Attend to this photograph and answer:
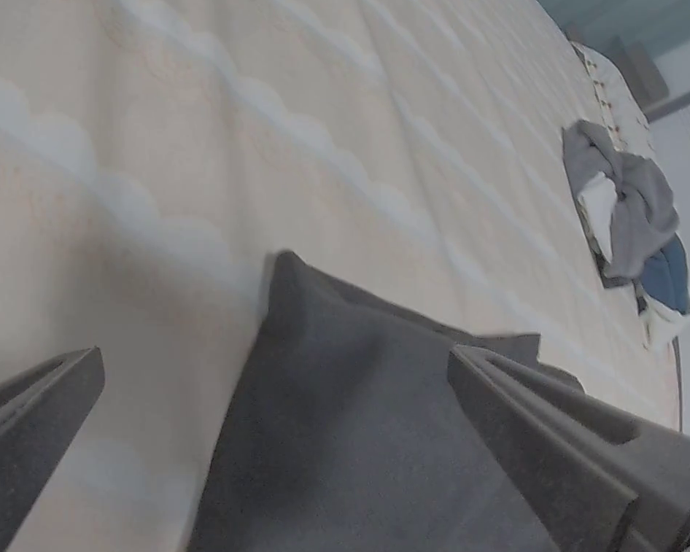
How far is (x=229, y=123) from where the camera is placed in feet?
0.455

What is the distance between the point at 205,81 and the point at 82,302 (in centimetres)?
9.9

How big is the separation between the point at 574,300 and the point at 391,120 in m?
0.300

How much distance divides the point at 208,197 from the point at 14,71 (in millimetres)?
84

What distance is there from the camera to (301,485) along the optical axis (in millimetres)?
122

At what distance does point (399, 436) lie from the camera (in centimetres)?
15.1

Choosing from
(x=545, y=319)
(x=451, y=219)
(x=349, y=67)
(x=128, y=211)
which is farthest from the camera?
(x=545, y=319)

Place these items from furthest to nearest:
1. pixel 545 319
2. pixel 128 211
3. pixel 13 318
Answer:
pixel 545 319 → pixel 128 211 → pixel 13 318

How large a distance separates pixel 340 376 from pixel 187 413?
5.3 centimetres

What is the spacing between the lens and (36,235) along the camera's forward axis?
0.089 meters

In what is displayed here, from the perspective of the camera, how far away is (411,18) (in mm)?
269

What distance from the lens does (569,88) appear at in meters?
0.709

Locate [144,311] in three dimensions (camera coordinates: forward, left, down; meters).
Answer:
(0.110, 0.062, 0.013)

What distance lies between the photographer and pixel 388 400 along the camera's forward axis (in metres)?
0.149

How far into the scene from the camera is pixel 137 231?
0.364 feet

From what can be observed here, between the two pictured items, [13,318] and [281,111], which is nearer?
[13,318]

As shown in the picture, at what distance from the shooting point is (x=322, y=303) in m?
0.139

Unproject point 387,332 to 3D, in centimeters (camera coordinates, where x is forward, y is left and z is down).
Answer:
(14.9, -1.6, 2.2)

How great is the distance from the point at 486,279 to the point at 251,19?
217 millimetres

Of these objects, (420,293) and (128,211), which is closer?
(128,211)

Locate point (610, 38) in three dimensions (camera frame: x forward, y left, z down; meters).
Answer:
(1.311, -1.243, -0.942)

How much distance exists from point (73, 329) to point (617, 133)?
1.226 metres

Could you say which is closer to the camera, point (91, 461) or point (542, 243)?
point (91, 461)
